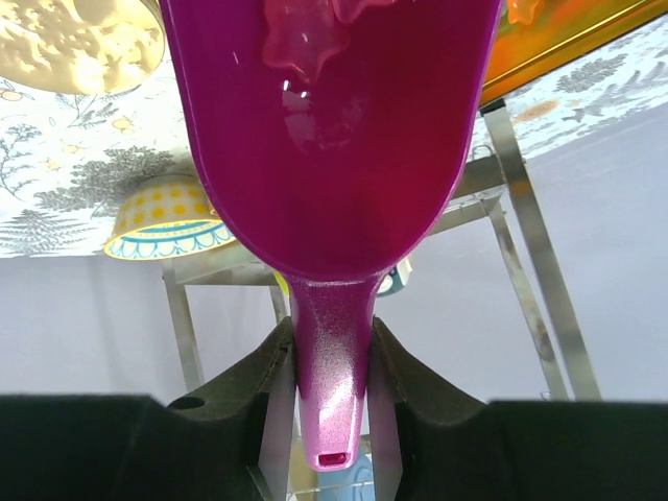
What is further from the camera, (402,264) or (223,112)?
(402,264)

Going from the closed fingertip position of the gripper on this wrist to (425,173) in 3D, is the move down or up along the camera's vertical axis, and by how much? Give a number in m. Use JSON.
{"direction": "up", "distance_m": 0.037}

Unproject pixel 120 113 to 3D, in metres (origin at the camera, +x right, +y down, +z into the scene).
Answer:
(-0.136, -0.090, 0.258)

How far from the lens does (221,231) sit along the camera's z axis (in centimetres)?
41.7

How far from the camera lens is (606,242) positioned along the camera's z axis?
56.7 centimetres

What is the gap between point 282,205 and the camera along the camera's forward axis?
0.088 metres

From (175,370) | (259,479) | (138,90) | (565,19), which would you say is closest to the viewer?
(259,479)

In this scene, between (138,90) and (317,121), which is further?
(138,90)

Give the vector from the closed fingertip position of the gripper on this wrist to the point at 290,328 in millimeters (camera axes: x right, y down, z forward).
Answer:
(-10, 1, -38)

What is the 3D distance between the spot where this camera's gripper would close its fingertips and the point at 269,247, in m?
0.063

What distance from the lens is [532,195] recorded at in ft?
1.184

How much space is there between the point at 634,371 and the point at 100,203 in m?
0.680

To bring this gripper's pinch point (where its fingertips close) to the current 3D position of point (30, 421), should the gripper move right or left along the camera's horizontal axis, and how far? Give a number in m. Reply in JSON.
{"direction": "left", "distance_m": 0.023}

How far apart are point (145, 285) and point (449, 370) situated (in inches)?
20.41

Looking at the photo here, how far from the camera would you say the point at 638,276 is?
545mm

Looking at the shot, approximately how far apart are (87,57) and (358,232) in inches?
7.07

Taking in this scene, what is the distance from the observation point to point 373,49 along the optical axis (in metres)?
0.076

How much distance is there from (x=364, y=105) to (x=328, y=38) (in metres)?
0.014

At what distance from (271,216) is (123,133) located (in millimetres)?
243

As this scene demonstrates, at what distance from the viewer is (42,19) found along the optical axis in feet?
0.543

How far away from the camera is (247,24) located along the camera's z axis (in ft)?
0.229

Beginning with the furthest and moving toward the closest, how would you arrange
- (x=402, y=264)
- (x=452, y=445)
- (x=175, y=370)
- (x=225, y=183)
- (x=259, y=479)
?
(x=175, y=370) → (x=402, y=264) → (x=225, y=183) → (x=259, y=479) → (x=452, y=445)

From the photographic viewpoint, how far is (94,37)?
7.08 inches

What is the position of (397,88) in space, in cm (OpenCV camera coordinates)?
(1.2, -3.3, 8.0)

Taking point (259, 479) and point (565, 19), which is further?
point (565, 19)

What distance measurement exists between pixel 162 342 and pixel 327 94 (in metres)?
0.623

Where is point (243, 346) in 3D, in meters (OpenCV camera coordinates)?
(-0.163, 0.163, 0.736)
